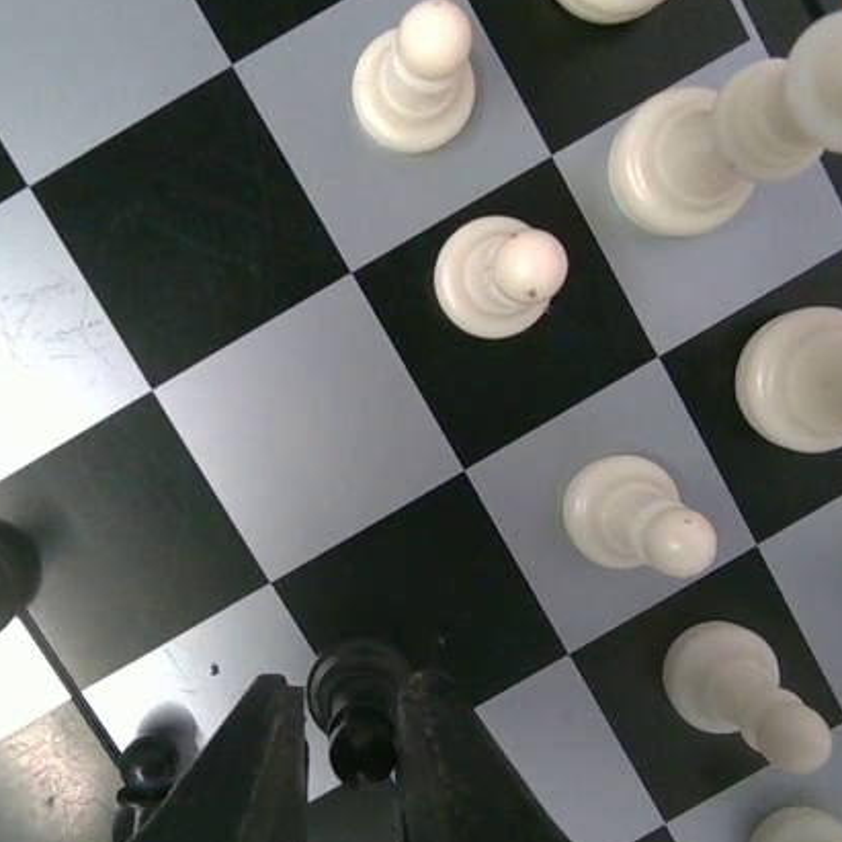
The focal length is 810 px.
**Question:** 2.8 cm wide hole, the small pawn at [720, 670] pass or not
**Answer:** yes

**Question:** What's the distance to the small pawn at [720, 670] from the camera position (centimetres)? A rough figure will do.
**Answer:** about 11 cm

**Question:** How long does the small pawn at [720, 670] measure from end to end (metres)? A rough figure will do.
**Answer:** about 0.02 m

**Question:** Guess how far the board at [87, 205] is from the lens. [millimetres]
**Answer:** about 107 mm

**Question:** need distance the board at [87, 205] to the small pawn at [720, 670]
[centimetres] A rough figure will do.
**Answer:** about 11 cm

